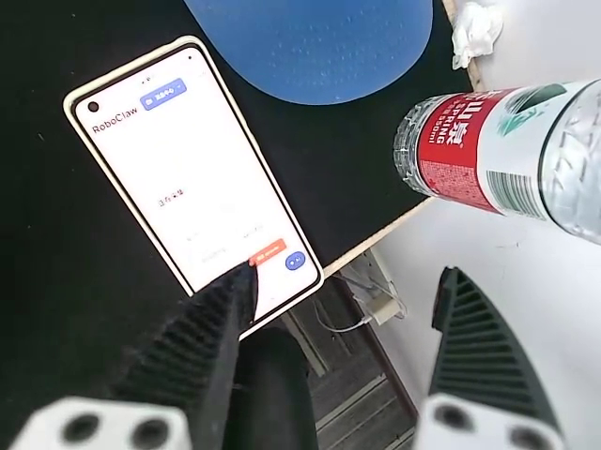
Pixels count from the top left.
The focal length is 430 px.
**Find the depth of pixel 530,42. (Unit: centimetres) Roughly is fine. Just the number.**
26

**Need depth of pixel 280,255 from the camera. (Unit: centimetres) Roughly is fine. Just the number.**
26

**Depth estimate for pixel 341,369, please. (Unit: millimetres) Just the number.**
1258

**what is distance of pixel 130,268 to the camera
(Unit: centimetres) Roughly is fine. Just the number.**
24

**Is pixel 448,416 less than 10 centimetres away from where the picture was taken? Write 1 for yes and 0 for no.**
1

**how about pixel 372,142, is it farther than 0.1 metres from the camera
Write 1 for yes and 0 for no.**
1

